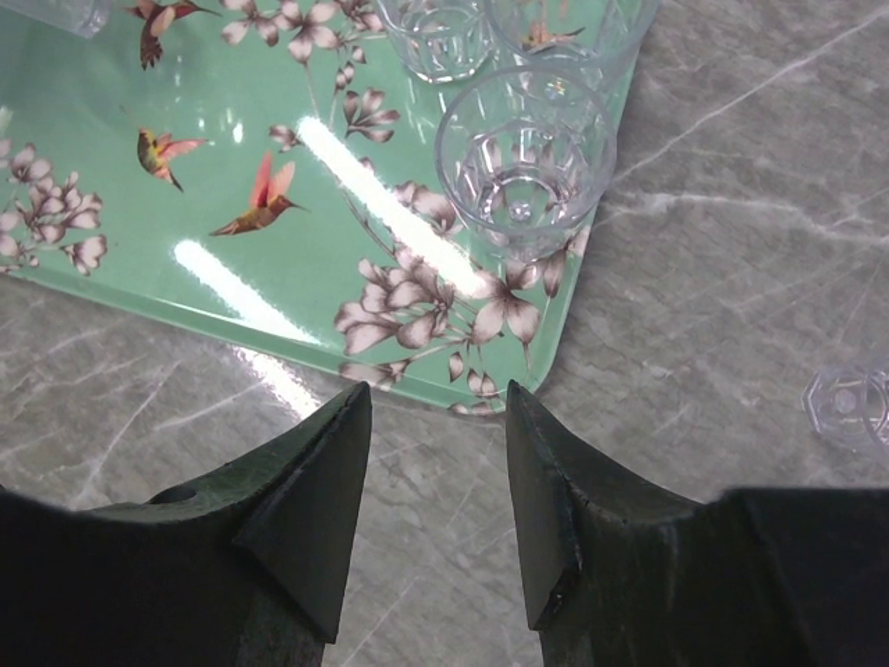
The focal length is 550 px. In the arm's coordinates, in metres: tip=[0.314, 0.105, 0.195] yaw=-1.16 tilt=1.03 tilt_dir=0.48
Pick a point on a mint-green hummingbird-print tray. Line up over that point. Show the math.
Mint-green hummingbird-print tray: pixel (171, 195)
Going straight down, the gripper lands at: (483, 407)
Offset right in the image ~ -0.214 m
Offset up in the image ~ 0.143 m
Image right, in the arm's axes = (cos(yaw), sin(yaw)) = (cos(-1.16), sin(-1.16)) = (0.399, -0.917)
Image up, in the arm's axes = (-sin(yaw), cos(yaw)) = (0.917, 0.399)
Move = offset right * image right + offset up * image up = -0.214 * (0.399, -0.917) + 0.143 * (0.917, 0.399) = (0.046, 0.253) m
New position = tip + move = (0.314, 0.105) + (0.046, 0.253) = (0.360, 0.358) m
Distance to move = sqrt(0.046**2 + 0.253**2) = 0.257 m
Lined up to begin with (within 0.02 m)? 0.257 >= 0.02, so no
